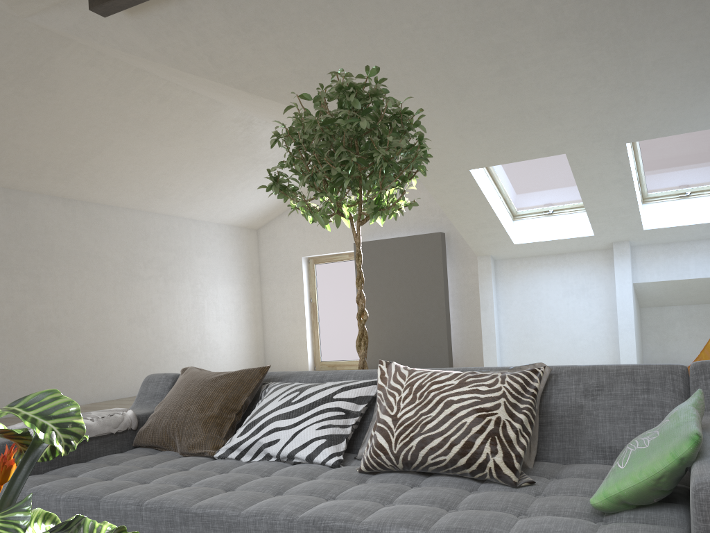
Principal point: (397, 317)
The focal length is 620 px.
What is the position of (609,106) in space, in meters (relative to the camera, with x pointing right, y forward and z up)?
(1.94, 5.63, 1.93)

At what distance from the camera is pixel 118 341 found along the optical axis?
882cm

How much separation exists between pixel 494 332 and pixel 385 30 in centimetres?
473

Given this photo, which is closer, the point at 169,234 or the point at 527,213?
the point at 527,213

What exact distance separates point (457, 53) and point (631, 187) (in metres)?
2.74

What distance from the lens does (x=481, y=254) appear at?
875cm

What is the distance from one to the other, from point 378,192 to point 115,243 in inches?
291

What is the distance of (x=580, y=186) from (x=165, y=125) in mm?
5038

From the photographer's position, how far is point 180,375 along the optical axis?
108 inches

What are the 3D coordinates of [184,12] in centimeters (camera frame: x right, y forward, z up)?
(-177, 509, 253)

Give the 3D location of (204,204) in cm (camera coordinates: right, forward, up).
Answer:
(-312, 994, 183)

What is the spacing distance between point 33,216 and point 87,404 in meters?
2.52

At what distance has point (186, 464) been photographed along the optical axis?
2.17 metres

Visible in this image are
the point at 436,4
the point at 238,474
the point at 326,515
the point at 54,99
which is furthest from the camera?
the point at 54,99

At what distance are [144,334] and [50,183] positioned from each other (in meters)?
2.51

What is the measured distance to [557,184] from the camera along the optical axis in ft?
24.9

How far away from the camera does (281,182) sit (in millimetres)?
2788

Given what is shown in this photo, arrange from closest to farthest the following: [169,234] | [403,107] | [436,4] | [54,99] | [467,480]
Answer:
[467,480], [436,4], [403,107], [54,99], [169,234]

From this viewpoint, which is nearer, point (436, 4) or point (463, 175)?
point (436, 4)

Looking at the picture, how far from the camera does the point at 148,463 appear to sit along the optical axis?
223 centimetres

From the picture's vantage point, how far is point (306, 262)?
1149 centimetres

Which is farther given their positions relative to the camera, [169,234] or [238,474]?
[169,234]

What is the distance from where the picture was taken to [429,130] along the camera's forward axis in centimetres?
623
